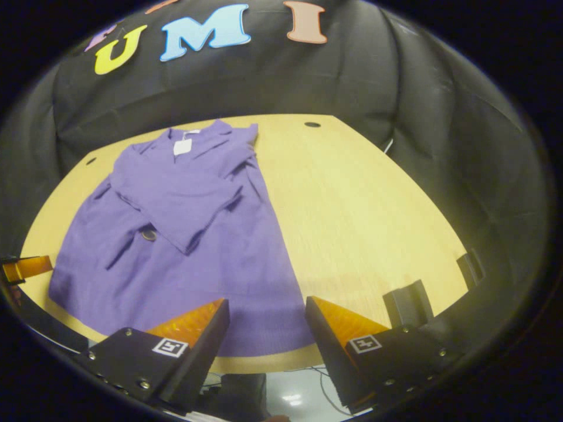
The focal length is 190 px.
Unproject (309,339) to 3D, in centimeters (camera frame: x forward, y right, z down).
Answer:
(13.9, 3.0, 13.7)

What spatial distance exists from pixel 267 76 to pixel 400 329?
76.4cm

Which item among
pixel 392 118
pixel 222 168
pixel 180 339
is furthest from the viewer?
pixel 392 118

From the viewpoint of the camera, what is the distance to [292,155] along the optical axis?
38.2 centimetres

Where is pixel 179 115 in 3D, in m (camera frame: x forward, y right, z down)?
(0.553, -0.379, -0.423)

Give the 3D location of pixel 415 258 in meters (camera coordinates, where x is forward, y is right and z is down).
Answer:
(0.209, 0.192, 0.073)

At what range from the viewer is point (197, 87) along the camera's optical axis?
48.5cm

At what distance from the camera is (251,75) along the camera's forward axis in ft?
1.62

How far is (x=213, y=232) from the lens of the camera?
207 millimetres

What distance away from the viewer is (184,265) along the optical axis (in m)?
0.18

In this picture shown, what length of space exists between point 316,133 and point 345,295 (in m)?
0.48

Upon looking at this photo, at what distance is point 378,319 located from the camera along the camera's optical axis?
15.2 centimetres

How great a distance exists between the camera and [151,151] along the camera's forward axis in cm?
38.4

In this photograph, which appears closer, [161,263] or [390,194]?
[161,263]

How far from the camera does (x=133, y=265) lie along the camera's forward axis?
0.15m

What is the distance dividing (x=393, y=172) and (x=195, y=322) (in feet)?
1.48

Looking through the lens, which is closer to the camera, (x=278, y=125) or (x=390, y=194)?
(x=390, y=194)

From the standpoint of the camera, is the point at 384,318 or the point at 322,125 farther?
the point at 322,125

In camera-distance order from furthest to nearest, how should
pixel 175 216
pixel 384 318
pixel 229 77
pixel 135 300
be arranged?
pixel 229 77, pixel 175 216, pixel 384 318, pixel 135 300

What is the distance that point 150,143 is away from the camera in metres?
0.41

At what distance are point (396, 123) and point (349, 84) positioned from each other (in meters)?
0.25

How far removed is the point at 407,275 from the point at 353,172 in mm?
240

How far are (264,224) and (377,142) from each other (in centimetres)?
71.8
